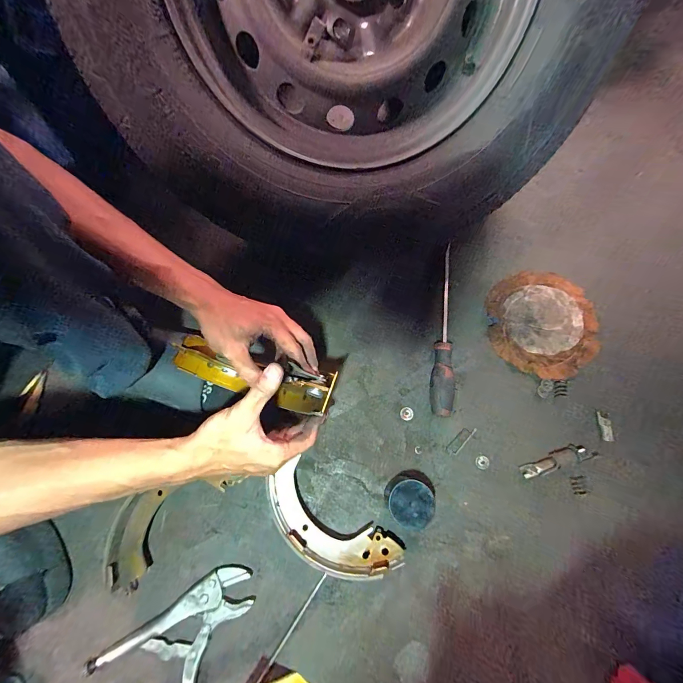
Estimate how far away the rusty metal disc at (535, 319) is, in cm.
54.5
